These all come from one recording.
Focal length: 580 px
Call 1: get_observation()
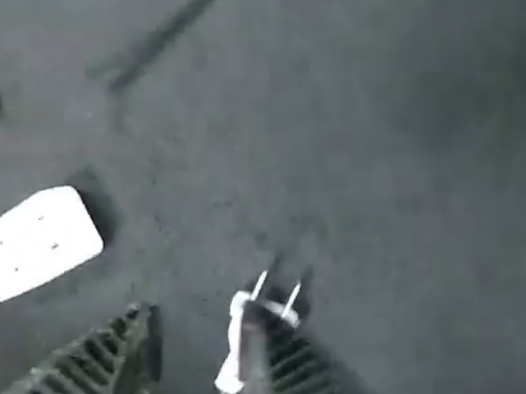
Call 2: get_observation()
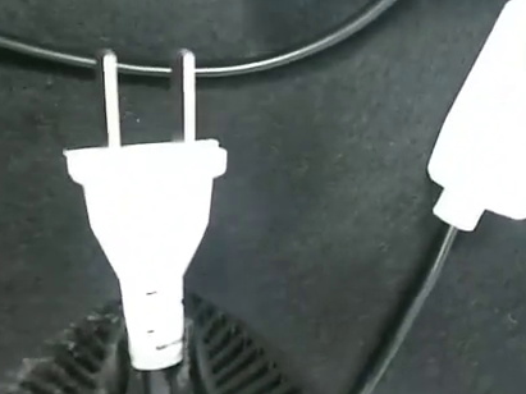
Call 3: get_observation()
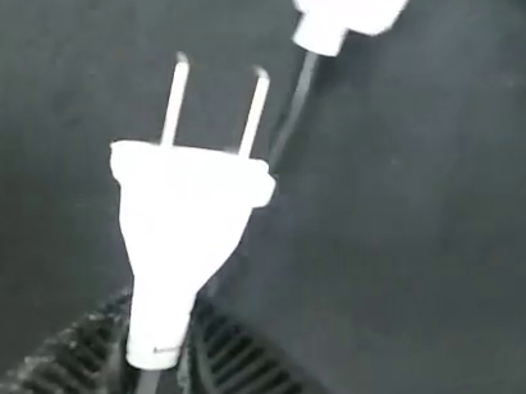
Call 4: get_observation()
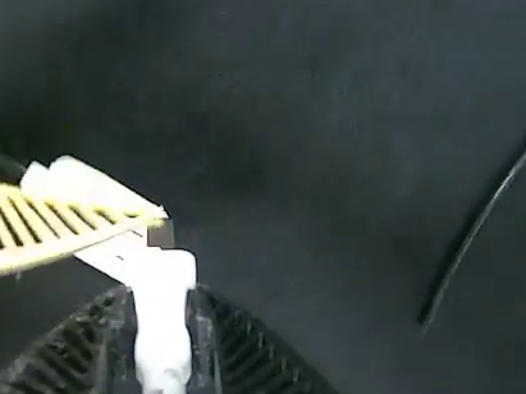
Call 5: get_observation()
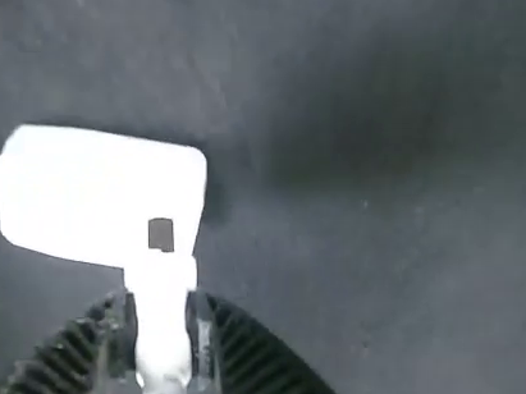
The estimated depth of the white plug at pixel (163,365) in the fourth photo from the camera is twelve centimetres.
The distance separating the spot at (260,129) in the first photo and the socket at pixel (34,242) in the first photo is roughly ten centimetres.
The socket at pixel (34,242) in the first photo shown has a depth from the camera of twenty-two centimetres.
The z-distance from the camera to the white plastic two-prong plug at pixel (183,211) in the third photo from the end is eleven centimetres.
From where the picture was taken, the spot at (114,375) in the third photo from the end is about ten centimetres away.
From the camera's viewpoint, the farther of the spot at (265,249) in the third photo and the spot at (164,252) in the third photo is the spot at (265,249) in the third photo.
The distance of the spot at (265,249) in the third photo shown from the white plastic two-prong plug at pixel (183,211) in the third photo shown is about seven centimetres.
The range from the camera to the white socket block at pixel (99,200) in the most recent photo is fourteen centimetres.
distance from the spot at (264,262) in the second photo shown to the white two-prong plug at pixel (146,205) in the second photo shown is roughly seven centimetres
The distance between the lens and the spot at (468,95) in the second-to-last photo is twenty-four centimetres.
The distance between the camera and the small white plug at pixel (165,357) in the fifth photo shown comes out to twelve centimetres.
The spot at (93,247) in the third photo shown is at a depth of seventeen centimetres.
